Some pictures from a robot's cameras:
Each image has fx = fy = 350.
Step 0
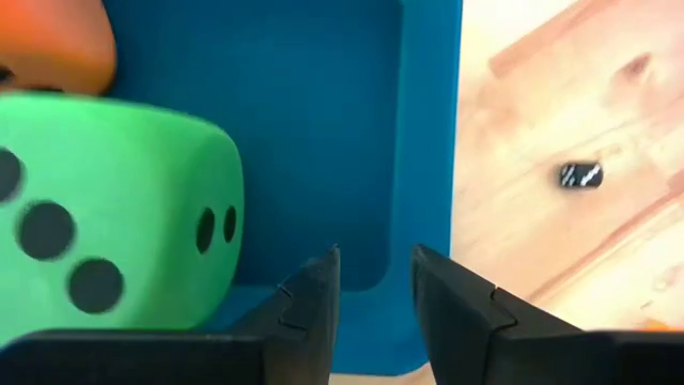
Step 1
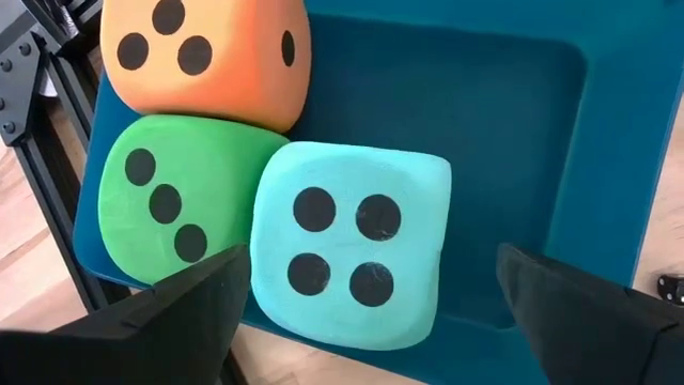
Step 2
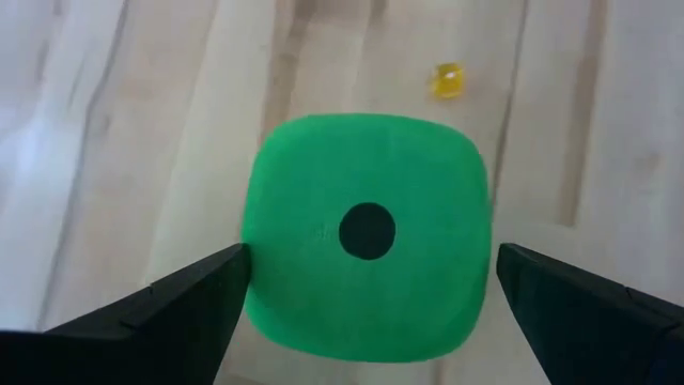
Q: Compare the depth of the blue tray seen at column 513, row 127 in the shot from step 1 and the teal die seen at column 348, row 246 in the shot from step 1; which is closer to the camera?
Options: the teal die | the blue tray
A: the teal die
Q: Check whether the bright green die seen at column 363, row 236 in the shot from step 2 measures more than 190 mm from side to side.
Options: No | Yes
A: No
